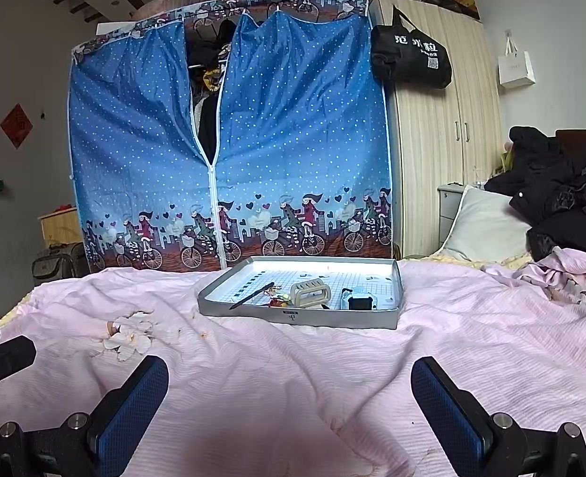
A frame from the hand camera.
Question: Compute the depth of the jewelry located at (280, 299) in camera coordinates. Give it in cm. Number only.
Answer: 48.8

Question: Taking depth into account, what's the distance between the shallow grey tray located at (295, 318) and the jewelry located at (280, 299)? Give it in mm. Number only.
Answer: 61

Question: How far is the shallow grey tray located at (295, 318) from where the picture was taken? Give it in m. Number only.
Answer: 0.436

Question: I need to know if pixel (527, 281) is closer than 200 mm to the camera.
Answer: no

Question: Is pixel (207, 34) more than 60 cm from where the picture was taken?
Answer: yes

